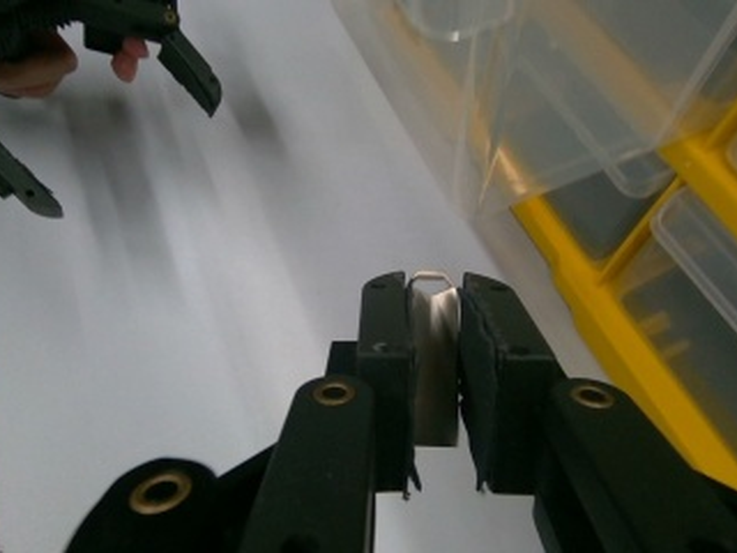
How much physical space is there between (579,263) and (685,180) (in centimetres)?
8.8

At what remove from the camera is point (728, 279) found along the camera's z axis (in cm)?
15.8

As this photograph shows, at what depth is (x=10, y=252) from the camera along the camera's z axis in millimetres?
288

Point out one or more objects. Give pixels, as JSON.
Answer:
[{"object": "pulled-out drawer", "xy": [542, 93]}]

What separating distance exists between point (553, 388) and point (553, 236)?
0.672 feet

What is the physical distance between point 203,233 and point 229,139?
7.3cm

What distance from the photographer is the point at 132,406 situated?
247 millimetres

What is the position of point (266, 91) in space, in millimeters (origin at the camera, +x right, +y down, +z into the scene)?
(-70, -128, 347)

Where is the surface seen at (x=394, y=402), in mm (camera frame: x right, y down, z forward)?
(4, 18, 73)

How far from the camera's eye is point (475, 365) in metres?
0.080

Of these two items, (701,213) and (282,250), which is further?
(282,250)

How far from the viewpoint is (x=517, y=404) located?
0.232 feet

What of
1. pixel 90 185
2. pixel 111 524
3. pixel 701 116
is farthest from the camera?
pixel 90 185

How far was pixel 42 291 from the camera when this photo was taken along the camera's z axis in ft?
0.908

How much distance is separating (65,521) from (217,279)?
0.426 feet

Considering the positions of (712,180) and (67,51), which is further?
(67,51)

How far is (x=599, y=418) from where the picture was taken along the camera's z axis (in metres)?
0.062

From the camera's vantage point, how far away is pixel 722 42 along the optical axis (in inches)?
4.53
